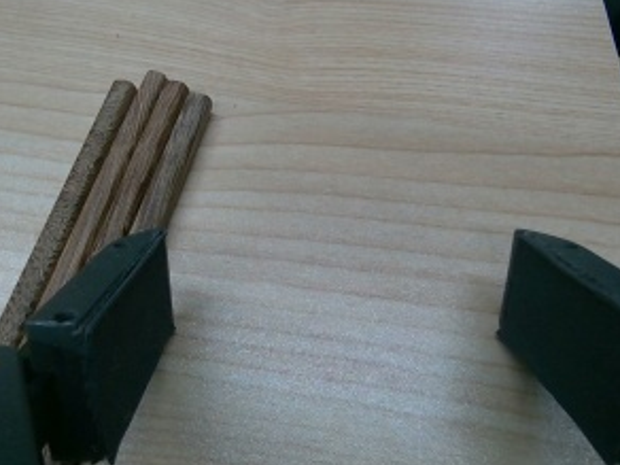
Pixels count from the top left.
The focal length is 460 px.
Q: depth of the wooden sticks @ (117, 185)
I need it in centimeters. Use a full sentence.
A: The wooden sticks @ (117, 185) lies at roughly 11.3 cm from the camera.
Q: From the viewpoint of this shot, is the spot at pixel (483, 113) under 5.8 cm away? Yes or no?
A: No.
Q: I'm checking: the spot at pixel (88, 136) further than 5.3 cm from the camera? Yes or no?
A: Yes.
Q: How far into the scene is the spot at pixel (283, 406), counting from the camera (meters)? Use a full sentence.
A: The camera sees the spot at pixel (283, 406) at a depth of 0.095 m.
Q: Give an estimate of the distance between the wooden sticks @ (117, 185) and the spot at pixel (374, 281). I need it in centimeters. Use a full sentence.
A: The distance separating the wooden sticks @ (117, 185) and the spot at pixel (374, 281) is roughly 6.7 cm.
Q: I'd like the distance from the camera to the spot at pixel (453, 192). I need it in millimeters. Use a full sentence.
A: The range from the camera to the spot at pixel (453, 192) is 122 mm.
